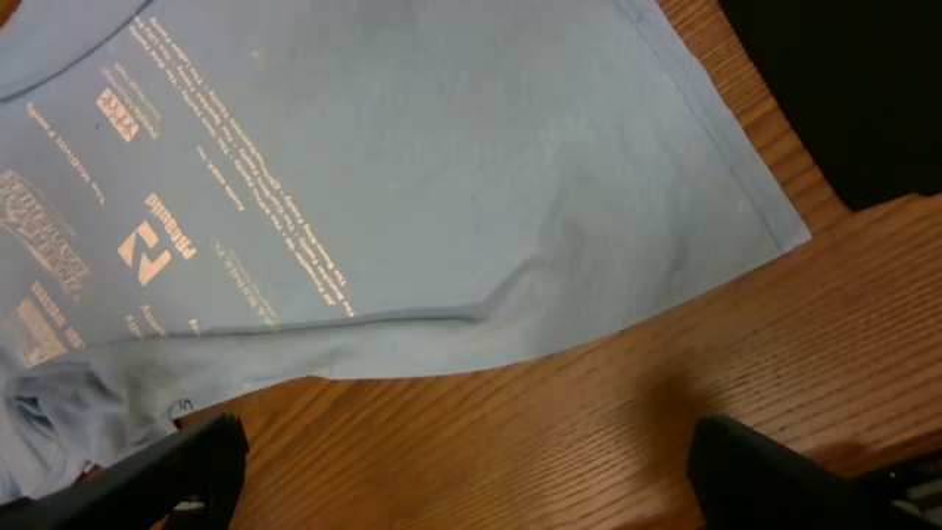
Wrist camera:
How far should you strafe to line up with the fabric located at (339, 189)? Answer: 8.6 centimeters to the left
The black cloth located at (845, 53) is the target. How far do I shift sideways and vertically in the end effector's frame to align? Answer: 18.1 centimeters to the right, then 6.8 centimeters up
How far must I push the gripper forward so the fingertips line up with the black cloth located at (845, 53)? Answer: 17.9 centimeters
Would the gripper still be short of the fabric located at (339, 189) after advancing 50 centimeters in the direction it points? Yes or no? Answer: No
